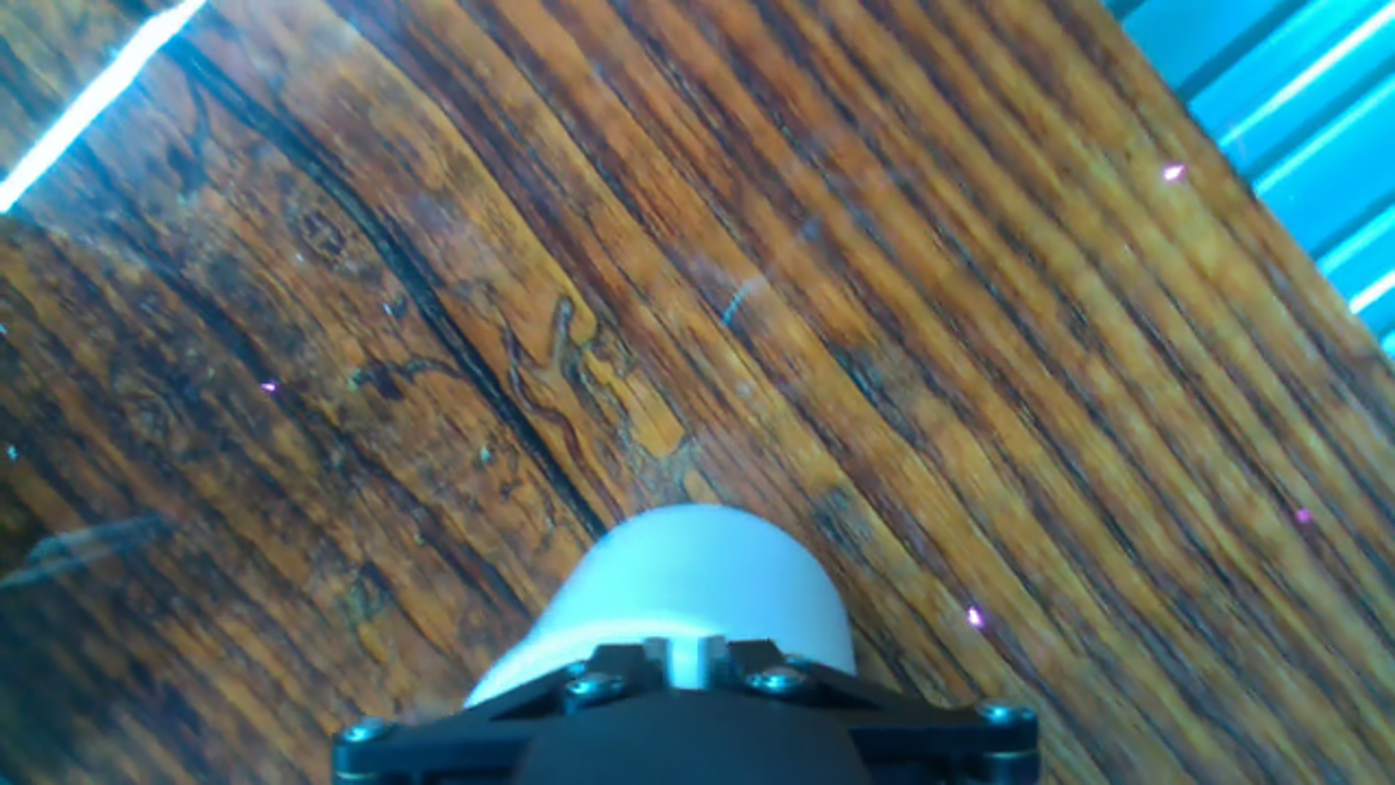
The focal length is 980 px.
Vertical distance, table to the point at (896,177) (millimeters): 0
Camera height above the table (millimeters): 396
